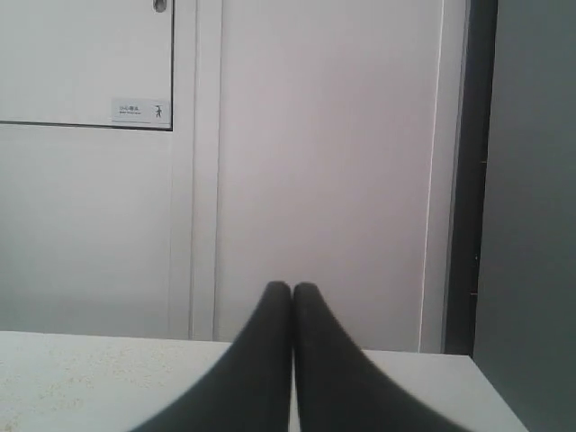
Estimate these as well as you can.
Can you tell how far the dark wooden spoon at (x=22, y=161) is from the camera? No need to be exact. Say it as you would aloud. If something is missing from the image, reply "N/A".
N/A
Camera-to-spot at (x=133, y=292) range? No need to be exact. Say it as you would aloud.
One hundred nine centimetres.
What distance is the spot at (x=233, y=392) from the camera at? No need to be exact. Say it as you would aloud.
Seven centimetres.
